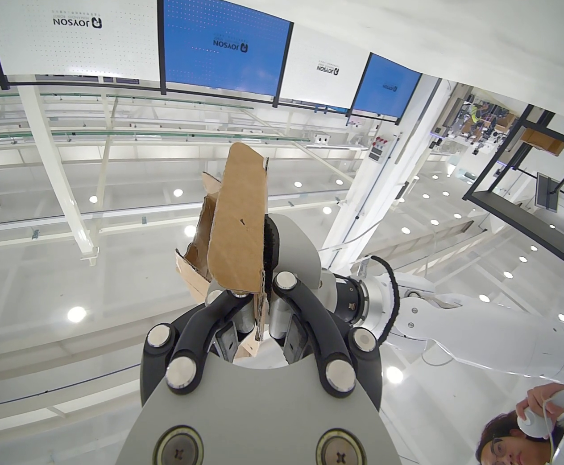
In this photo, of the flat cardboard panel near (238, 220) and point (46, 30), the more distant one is point (46, 30).
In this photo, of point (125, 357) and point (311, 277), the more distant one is point (125, 357).
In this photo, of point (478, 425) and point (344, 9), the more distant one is point (478, 425).
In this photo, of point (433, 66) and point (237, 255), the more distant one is point (433, 66).
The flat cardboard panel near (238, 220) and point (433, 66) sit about 53.1 cm from each other.
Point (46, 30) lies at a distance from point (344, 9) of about 262.0 cm.
